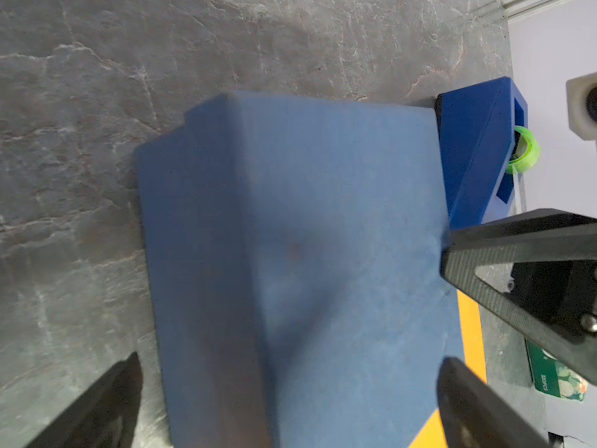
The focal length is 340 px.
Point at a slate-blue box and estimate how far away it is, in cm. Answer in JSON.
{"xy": [292, 198], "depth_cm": 10.5}
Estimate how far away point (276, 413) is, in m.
0.094
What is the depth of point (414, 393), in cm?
14.1
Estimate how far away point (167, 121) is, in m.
0.160
